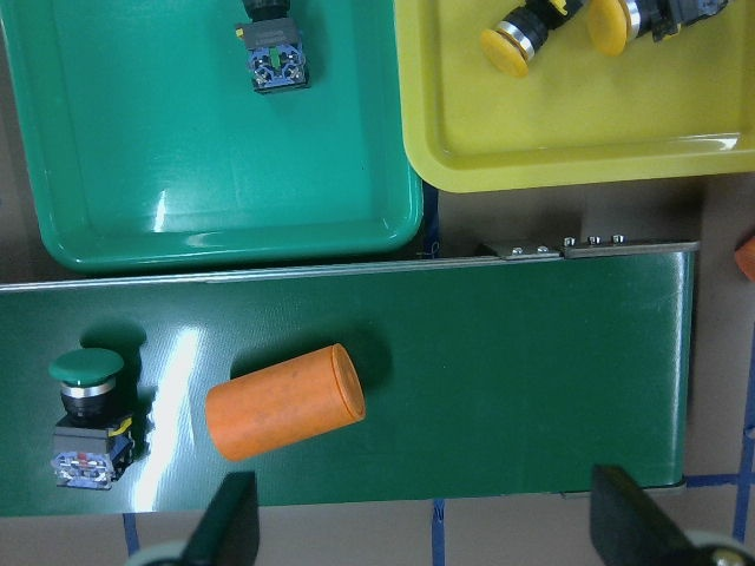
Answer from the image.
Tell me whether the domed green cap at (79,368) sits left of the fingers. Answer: yep
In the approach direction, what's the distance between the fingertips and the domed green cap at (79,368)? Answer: 157 millimetres
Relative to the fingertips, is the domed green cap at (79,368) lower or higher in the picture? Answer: higher
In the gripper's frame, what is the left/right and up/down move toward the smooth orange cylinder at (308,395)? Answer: left: 52 millimetres and down: 20 millimetres
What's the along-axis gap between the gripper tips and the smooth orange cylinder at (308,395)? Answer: 141 millimetres
